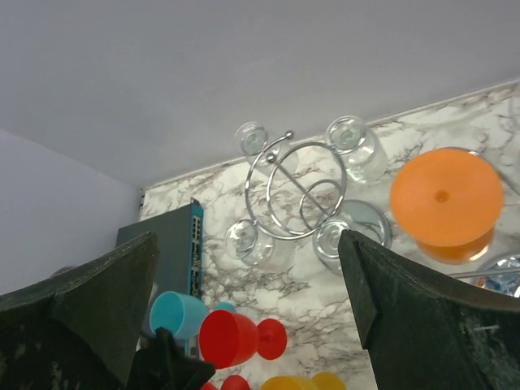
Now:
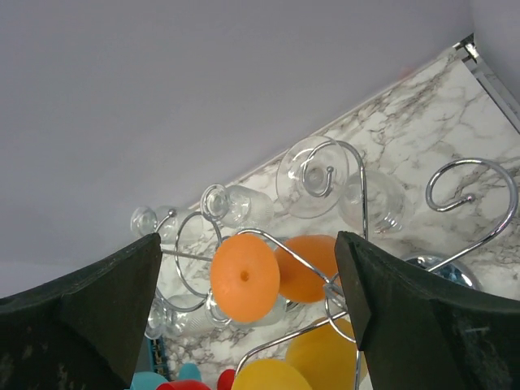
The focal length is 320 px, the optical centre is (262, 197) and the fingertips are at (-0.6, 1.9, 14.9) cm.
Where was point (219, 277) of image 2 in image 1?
[404, 194]
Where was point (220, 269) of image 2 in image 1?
[407, 186]
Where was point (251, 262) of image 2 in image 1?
[453, 184]
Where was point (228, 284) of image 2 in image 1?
[416, 202]
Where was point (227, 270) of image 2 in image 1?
[416, 189]
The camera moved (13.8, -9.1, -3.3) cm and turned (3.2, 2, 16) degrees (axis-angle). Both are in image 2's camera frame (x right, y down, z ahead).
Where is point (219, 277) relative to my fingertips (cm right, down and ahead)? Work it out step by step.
Same point in image 1: (404, 194)
Lens distortion: small
With the camera's turn undone = (404, 194) rotated by (-3.2, -2, -16) degrees = (387, 175)
Shift in x = 387 - 219 = 168 px
Pixels from centre = 387 - 262 = 125 px
Depth = (focal length × move right - pixels from centre × move ahead) / shift = (320 × 13.8 - 125 × (-3.3)) / 168 = (4416 - (-412.5)) / 168 = 4828.5 / 168 = 28.7 cm
Right of the camera = (x - centre x) × depth / focal length = (219 - 262) × 28.7 / 320 = -3.9 cm
Down from the camera = (y - centre y) × depth / focal length = (277 - 197) × 28.7 / 320 = 7.2 cm
Offset = (right, down, depth) - fingertips = (-3.9, 7.2, 28.7) - (-0.6, 1.9, 14.9) = (-3.3, 5.3, 13.8) cm
Between the fingers? no
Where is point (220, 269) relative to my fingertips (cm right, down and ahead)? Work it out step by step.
Same point in image 1: (407, 186)
Lens distortion: small
With the camera's turn undone = (407, 186) rotated by (-3.2, -2, -16) degrees = (387, 166)
Shift in x = 387 - 220 = 167 px
Pixels from centre = 387 - 262 = 125 px
Depth = (focal length × move right - pixels from centre × move ahead) / shift = (320 × 13.8 - 125 × (-3.3)) / 167 = (4416 - (-412.5)) / 167 = 4828.5 / 167 = 28.9 cm
Right of the camera = (x - centre x) × depth / focal length = (220 - 262) × 28.9 / 320 = -3.8 cm
Down from the camera = (y - centre y) × depth / focal length = (269 - 197) × 28.9 / 320 = 6.5 cm
Offset = (right, down, depth) - fingertips = (-3.8, 6.5, 28.9) - (-0.6, 1.9, 14.9) = (-3.2, 4.6, 14.0) cm
Between the fingers? no
